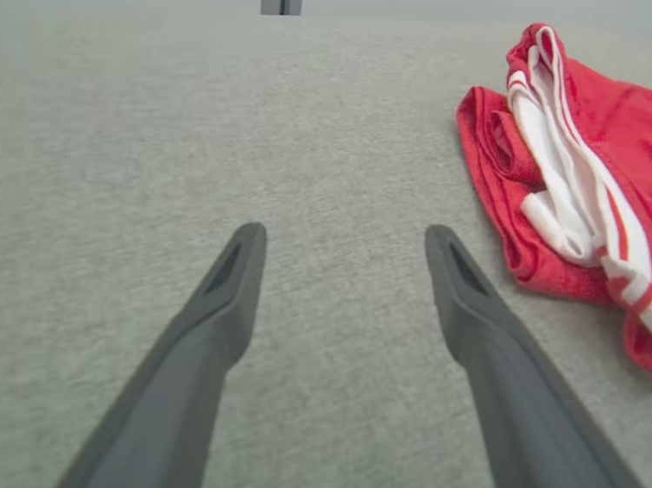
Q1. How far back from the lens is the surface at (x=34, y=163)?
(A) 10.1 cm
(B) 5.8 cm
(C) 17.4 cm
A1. C

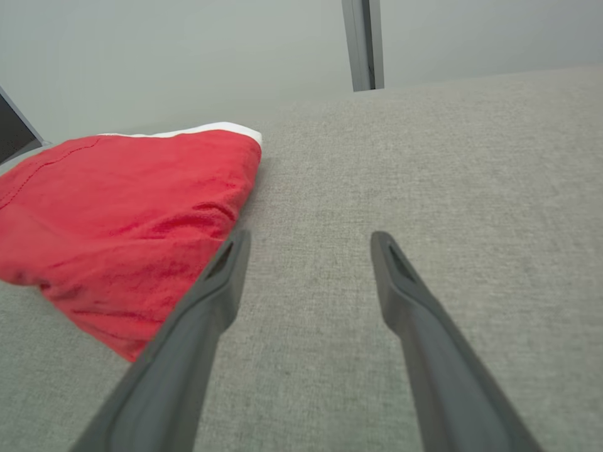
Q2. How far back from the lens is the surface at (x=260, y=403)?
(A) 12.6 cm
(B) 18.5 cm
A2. A

